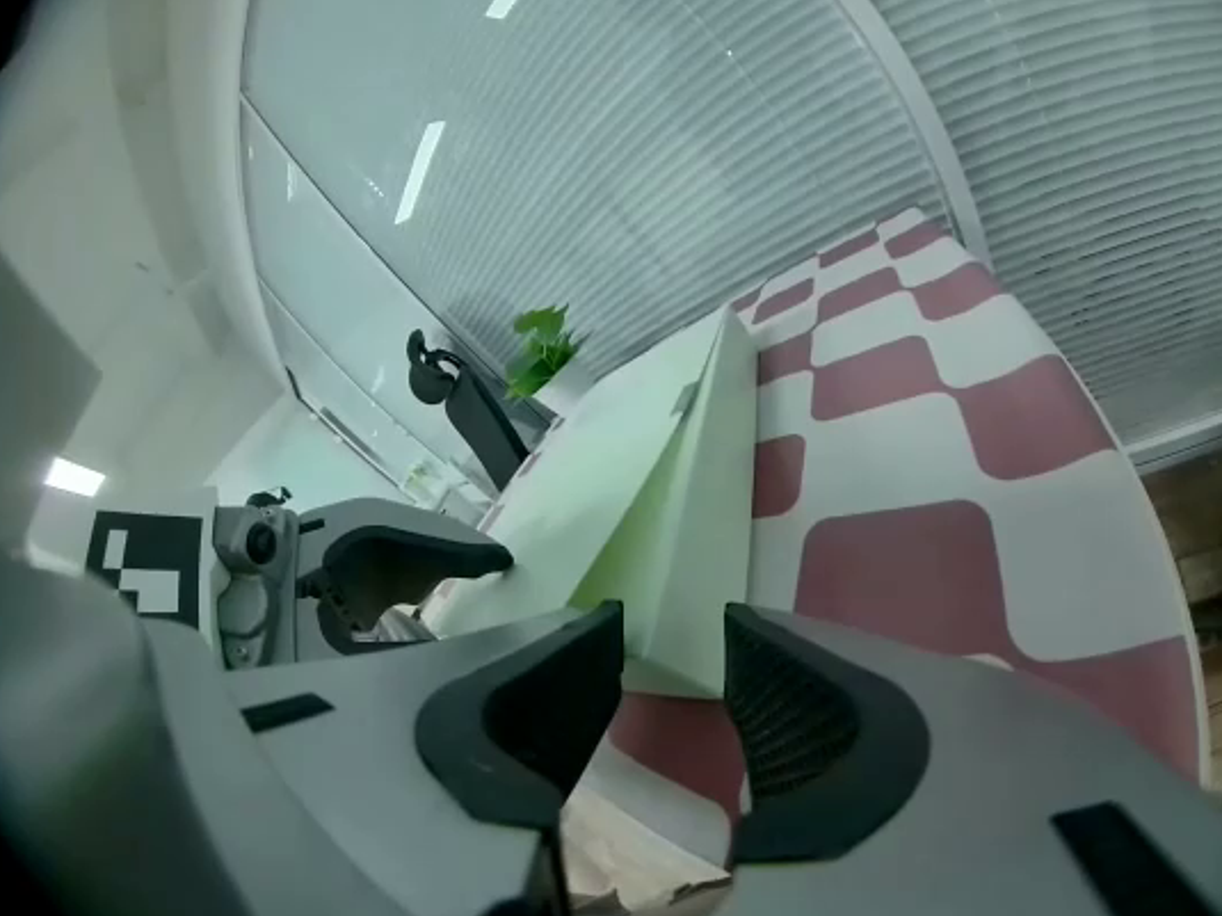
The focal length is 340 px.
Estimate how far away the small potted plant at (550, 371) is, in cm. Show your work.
Real size ≈ 17.8 cm
Edge pixels: (550, 307), (550, 410)
Apparent size = 410 - 307 = 103 px
Distance from the camera = focal length * real size / apparent size = 340 * 17.8 / 103 = 58.8 cm
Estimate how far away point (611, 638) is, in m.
0.098
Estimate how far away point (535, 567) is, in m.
0.161
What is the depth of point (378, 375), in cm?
127.0
